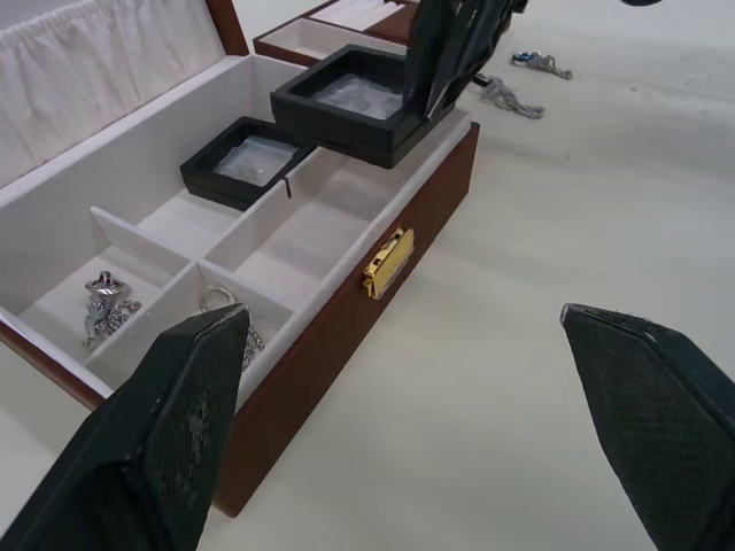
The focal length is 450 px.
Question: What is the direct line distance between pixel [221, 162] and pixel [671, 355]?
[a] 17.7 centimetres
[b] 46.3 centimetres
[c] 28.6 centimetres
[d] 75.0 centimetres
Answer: c

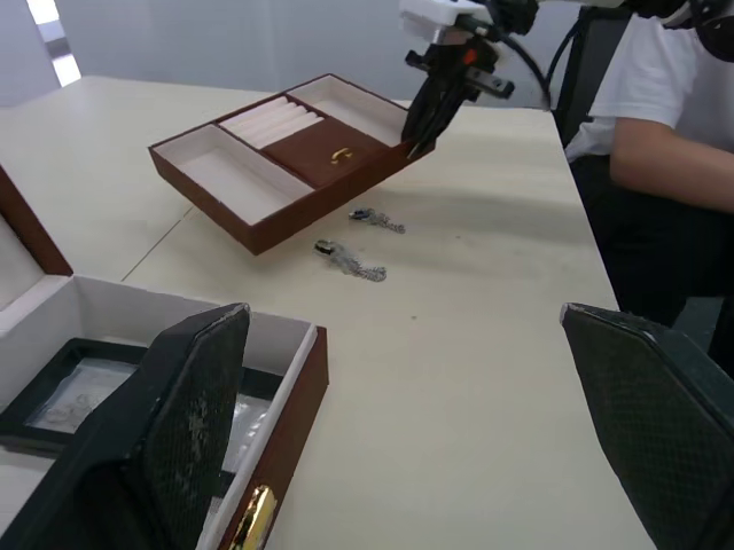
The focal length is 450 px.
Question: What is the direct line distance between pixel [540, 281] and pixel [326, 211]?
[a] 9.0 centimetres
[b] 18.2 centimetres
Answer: b

